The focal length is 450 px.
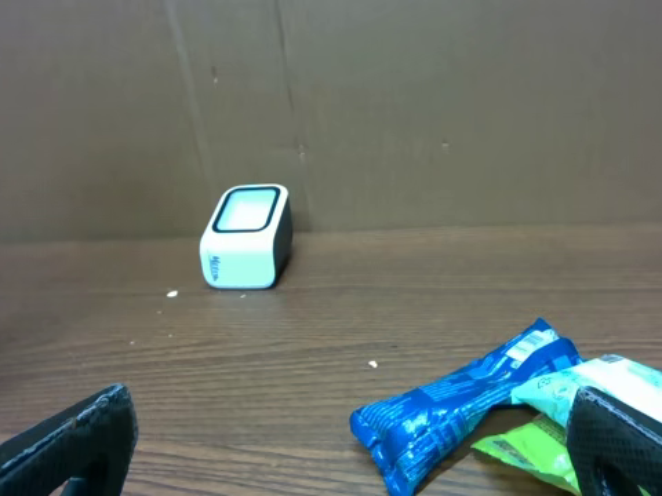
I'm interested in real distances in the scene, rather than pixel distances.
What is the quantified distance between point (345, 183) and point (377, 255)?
119 millimetres

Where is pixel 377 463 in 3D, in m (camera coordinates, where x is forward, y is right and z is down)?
(0.283, 0.030, 0.137)

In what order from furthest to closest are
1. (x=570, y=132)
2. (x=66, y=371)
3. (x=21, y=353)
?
(x=570, y=132)
(x=21, y=353)
(x=66, y=371)

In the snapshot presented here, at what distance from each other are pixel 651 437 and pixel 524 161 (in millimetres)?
552

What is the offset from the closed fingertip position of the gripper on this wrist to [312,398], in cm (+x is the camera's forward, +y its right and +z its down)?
(26.0, -1.8, 8.5)

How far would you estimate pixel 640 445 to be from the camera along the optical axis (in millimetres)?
69

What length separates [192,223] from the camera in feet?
2.270

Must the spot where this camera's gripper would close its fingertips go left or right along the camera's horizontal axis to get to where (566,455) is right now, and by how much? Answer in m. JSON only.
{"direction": "right", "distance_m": 0.134}

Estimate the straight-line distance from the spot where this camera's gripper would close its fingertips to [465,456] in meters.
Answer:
0.235

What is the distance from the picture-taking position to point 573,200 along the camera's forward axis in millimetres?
573

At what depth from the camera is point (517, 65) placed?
1.689 feet

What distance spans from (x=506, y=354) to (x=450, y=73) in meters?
0.354

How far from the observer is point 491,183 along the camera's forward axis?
584mm

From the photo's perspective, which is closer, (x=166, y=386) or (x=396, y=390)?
(x=396, y=390)

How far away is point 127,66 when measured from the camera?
608 mm

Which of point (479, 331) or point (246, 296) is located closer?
point (479, 331)

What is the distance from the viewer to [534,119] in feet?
1.765

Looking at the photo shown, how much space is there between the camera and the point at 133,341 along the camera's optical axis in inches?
18.12

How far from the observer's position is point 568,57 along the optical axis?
50.1 centimetres

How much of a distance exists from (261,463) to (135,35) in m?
0.549

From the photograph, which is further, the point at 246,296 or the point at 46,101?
the point at 46,101

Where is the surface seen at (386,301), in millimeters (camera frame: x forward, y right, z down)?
(468, 59, 56)

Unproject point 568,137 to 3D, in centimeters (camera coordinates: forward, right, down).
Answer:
(53.9, 29.5, -13.7)

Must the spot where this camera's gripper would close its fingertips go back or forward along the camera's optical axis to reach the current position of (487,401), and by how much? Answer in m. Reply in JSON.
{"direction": "forward", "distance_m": 0.195}

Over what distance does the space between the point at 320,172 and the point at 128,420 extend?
0.545 meters

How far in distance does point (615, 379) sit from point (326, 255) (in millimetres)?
377

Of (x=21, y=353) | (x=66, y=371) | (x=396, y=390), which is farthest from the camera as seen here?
(x=21, y=353)
